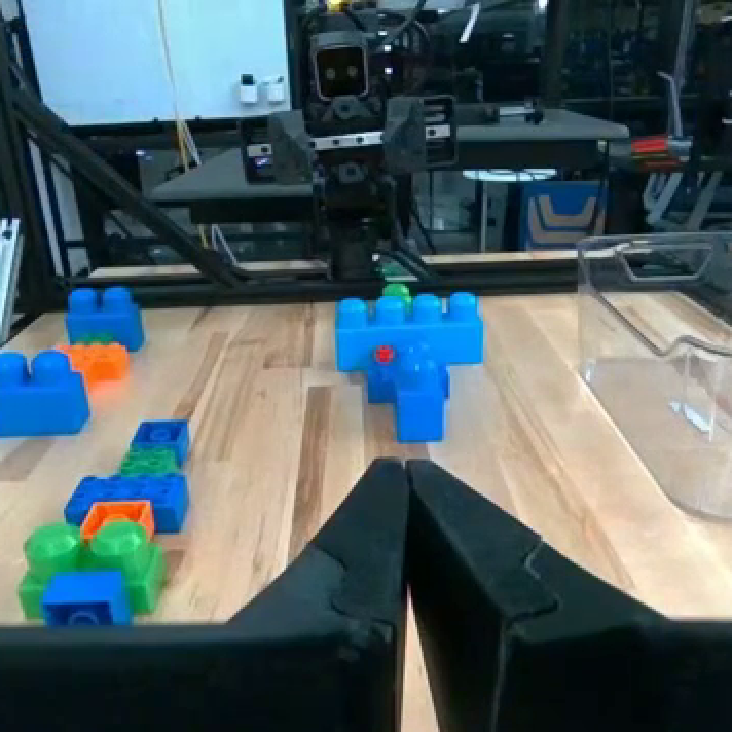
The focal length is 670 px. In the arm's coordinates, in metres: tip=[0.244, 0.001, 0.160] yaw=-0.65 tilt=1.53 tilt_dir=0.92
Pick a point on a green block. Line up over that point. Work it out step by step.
Green block: pixel (54, 545)
Where the gripper would land: below the image
Error right in the image ~ -0.157 m
Error up in the image ~ 0.172 m
Image right, in the arm's axes = (cos(yaw), sin(yaw)) = (cos(-0.65), sin(-0.65)) = (0.796, -0.605)
Image up, in the arm's axes = (-sin(yaw), cos(yaw)) = (0.605, 0.796)
Move = error right * image right + error up * image up = -0.157 * (0.796, -0.605) + 0.172 * (0.605, 0.796) = (-0.021, 0.232) m
Target = tip + move = (0.244, 0.001) + (-0.021, 0.232) = (0.223, 0.233) m
Distance to move = sqrt((-0.021)**2 + 0.232**2) = 0.233 m
Lined up to begin with (within 0.02 m)? 0.233 >= 0.02, so no
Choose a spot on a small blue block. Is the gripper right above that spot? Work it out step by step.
Small blue block: pixel (35, 401)
Where the gripper would land: below the image
Error right in the image ~ -0.241 m
Error up in the image ~ 0.342 m
Image right, in the arm's axes = (cos(yaw), sin(yaw)) = (cos(-0.65), sin(-0.65)) = (0.796, -0.605)
Image up, in the arm's axes = (-sin(yaw), cos(yaw)) = (0.605, 0.796)
Move = error right * image right + error up * image up = -0.241 * (0.796, -0.605) + 0.342 * (0.605, 0.796) = (0.015, 0.418) m
Target = tip + move = (0.244, 0.001) + (0.015, 0.418) = (0.259, 0.419) m
Distance to move = sqrt(0.015**2 + 0.418**2) = 0.418 m
Lined up (within 0.02 m)? 0.418 >= 0.02, so no
